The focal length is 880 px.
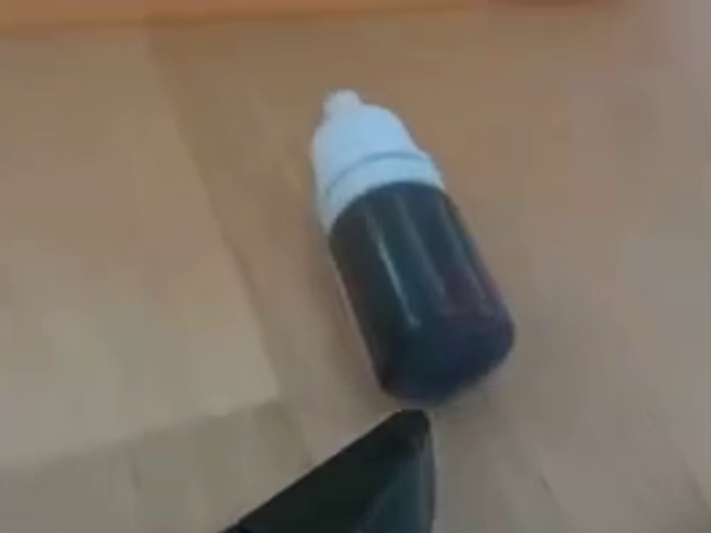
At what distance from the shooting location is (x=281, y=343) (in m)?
0.112

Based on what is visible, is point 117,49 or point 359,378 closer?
point 359,378

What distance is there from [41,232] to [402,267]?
0.155 feet

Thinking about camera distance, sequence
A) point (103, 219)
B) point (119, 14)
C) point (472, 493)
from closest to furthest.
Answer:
point (472, 493) < point (103, 219) < point (119, 14)

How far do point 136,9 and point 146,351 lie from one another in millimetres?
59

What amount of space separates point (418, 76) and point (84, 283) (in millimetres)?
60

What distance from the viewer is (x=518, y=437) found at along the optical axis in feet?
0.340

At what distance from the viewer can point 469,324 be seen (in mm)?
100

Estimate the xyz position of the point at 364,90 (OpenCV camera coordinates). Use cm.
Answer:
(0.2, -2.7, 13.9)

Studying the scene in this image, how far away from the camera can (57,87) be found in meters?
0.134

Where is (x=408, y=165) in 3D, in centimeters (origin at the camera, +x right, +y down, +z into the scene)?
(0.7, -1.3, 11.3)

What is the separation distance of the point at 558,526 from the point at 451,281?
0.031 metres

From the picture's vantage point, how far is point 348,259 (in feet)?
0.353

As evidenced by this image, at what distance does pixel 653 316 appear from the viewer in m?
0.116

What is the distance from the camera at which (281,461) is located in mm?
104

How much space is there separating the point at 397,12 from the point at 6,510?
0.319ft

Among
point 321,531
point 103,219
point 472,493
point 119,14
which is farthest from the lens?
point 119,14

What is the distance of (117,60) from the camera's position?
5.42 inches

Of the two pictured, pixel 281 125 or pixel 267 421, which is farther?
pixel 281 125

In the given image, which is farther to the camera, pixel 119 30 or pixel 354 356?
pixel 119 30

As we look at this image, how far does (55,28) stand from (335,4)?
0.137 feet

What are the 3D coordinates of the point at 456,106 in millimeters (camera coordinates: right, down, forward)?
(16, -25, 139)

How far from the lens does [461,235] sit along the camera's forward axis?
0.356 feet
